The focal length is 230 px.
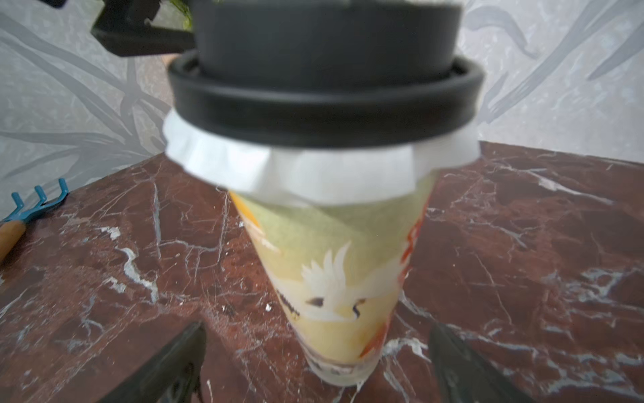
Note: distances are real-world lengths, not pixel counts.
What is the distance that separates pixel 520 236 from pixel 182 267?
1.177 feet

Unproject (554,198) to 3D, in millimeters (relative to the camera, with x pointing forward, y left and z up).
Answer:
(266, -284, 5)

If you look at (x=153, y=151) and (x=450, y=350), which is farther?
(x=153, y=151)

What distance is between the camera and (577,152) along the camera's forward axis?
0.347 metres

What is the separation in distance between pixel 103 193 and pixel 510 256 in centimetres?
60.3

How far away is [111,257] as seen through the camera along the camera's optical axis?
277 mm

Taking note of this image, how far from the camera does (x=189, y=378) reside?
0.084 meters

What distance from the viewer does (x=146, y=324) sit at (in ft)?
0.668

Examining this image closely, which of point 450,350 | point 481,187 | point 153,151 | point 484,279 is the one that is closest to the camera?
point 450,350

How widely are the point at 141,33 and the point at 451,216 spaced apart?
31.2 centimetres

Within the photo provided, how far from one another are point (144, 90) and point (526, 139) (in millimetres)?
782

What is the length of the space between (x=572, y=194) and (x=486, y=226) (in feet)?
0.413

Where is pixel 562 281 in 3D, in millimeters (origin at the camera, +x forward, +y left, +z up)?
(190, -209, -61)

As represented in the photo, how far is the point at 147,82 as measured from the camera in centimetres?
53.1

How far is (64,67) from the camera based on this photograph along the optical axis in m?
0.431

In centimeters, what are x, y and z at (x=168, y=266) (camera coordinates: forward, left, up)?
(25.5, 16.4, -6.6)

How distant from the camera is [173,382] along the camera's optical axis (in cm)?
7.6

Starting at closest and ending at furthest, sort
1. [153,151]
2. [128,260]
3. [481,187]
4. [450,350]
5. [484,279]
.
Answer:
[450,350], [484,279], [128,260], [481,187], [153,151]

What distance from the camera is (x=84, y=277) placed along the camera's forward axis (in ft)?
0.840

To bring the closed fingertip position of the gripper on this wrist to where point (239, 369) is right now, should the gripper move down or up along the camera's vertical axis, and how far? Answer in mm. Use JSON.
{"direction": "down", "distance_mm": 64}

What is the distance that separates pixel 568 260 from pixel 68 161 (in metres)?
0.792

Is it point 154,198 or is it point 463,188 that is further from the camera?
point 154,198

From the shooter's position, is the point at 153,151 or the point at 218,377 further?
the point at 153,151

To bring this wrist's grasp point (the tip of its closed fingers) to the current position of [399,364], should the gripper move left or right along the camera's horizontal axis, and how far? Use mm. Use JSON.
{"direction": "right", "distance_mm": 59}

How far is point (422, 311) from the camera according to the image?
18.5cm

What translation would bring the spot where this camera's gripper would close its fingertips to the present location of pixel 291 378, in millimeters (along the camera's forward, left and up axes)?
(64, 17, -65)

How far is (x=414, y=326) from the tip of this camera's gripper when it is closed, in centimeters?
11.9
